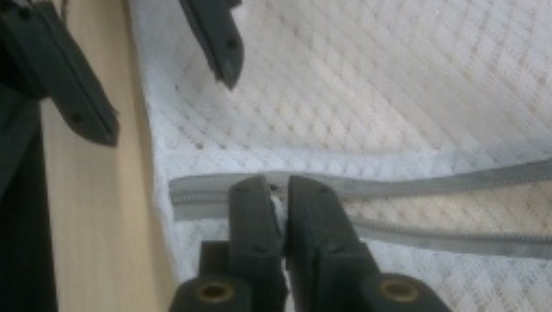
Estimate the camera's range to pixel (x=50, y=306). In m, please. Around 0.208 m.
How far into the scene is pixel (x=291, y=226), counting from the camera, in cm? Maybe 9.0 cm.
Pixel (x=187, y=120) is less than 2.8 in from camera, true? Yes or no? No
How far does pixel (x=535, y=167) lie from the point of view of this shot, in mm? Around 147 mm.
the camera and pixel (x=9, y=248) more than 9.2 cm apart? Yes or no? Yes
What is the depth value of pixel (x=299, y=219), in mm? The camera is 85 mm from pixel (x=299, y=219).
